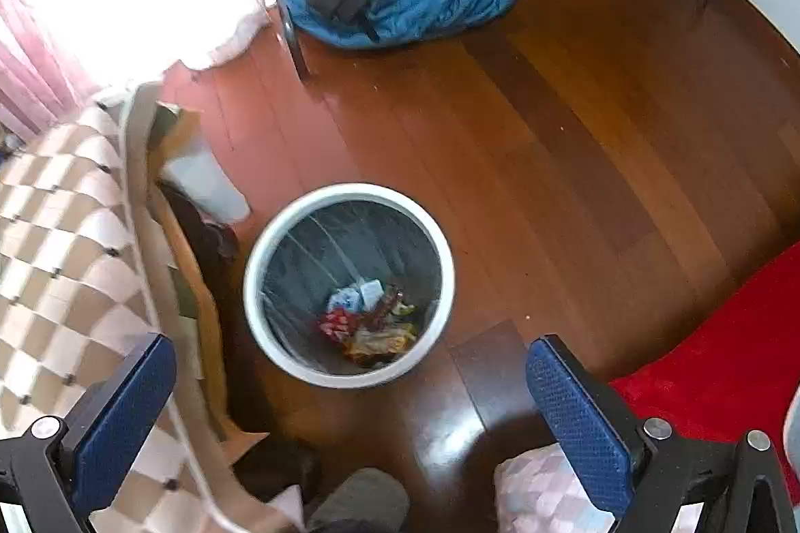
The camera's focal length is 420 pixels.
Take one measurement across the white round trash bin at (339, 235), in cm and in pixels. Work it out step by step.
Real size ≈ 24.9 cm
Opposite edges: (243, 285), (454, 285)
Size in pixels = 454 - 243 = 211 px
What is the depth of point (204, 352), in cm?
47.7
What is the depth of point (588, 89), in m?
0.833
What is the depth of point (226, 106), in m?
1.015
